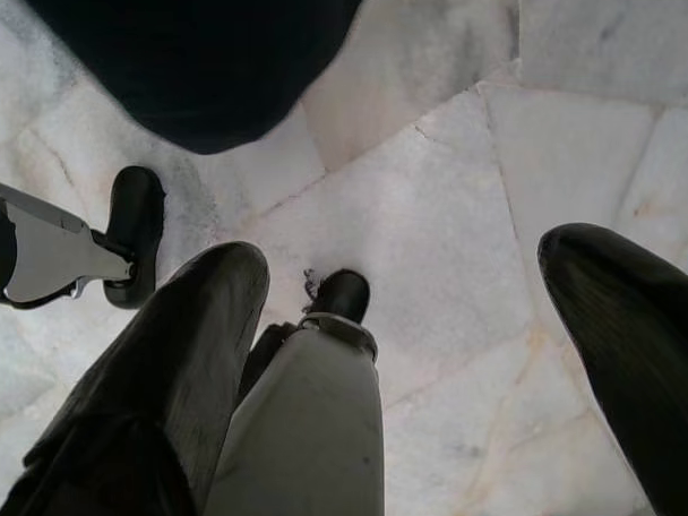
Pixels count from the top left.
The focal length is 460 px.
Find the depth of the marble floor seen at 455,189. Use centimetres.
About 60.4 centimetres.
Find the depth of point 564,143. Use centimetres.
About 59.5 centimetres.
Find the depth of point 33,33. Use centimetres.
About 58.0 centimetres.
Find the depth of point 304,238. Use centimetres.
About 61.5 centimetres.
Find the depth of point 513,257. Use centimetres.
About 62.1 centimetres.
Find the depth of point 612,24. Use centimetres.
About 57.6 centimetres.
